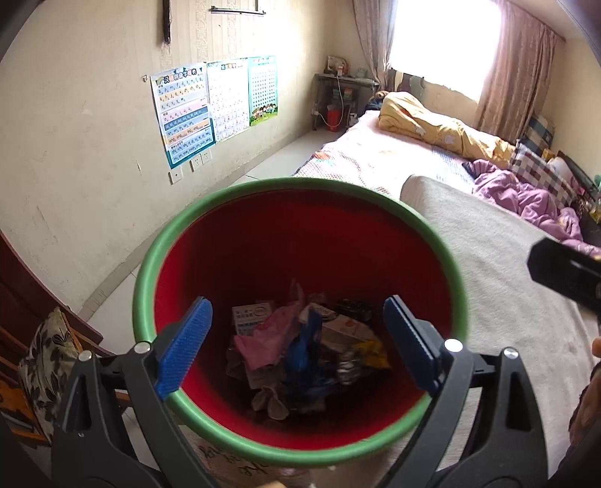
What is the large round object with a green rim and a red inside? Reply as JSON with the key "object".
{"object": "bin"}
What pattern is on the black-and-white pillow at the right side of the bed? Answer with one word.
Checkered
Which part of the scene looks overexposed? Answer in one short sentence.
The window at the back is washed out by bright daylight.
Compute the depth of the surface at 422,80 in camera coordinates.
189.2 centimetres
